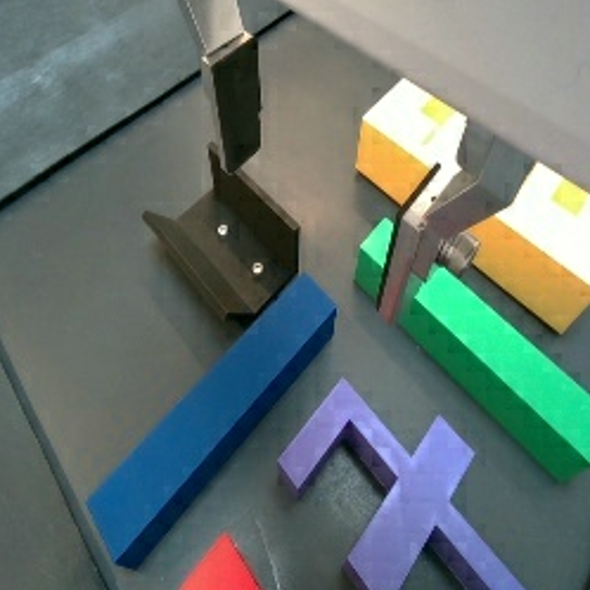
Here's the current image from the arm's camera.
How far is point x=273, y=403 from me, looking through this camera (m)? Just the number.
Answer: 0.294
Let me know the depth of point x=22, y=316. (Unit: m) Just the number.
Answer: 0.330
Say the depth of point x=456, y=479. (Unit: m) Just the number.
Answer: 0.247
Estimate the camera's range to point x=69, y=515. (Unit: m) Just the number.
Answer: 0.258
the depth at point x=323, y=553 (m)? Just the number.
Answer: 0.254
